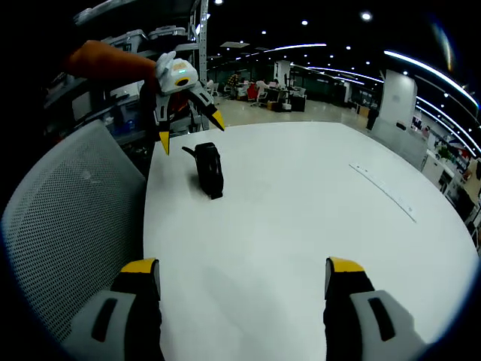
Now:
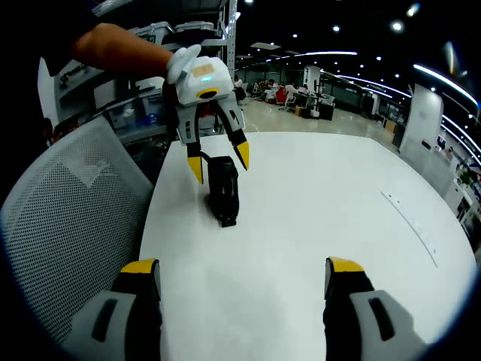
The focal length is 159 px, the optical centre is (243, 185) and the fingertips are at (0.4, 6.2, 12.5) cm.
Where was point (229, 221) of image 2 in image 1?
[216, 194]
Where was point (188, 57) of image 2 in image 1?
[168, 58]
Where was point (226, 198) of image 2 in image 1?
[213, 175]
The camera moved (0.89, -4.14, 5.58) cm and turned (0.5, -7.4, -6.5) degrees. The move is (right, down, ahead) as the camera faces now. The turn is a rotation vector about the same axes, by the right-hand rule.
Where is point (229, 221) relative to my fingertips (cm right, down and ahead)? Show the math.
In image 1: (216, 194)
Lens distortion: small
With the camera's turn undone = (216, 194) rotated by (-0.5, 7.4, 6.5) degrees = (236, 193)
Parallax in y = 193 - 221 = -28 px
Pixels from centre = 193 - 185 = 8 px
Depth = (focal length * move down - pixels from centre * move ahead) / parallax = (159 * (-4.14) - 8 * 5.58) / (-28) = (-658.26 - 44.64) / (-28) = -702.9 / (-28) = 25.1 cm
Right of the camera = (x - centre x) * depth / focal length = (229 - 243) * 25.1 / 159 = -2.2 cm
Down from the camera = (y - centre y) * depth / focal length = (221 - 185) * 25.1 / 159 = 5.7 cm
From the fingertips = (right, down, depth) - fingertips = (-2.2, 5.7, 25.1) - (0.4, 6.2, 12.5) = (-2.6, -0.5, 12.6) cm
Is that point where the fingertips would close? no
